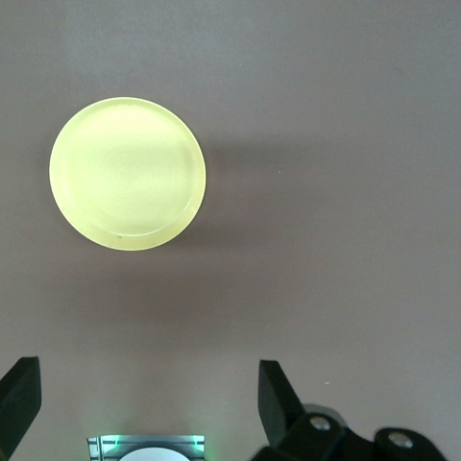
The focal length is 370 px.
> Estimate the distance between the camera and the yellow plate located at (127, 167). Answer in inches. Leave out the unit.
17.8
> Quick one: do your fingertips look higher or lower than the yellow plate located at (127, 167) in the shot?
lower
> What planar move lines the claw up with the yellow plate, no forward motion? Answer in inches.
left 1.8, up 4.1
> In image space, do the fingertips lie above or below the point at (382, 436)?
above
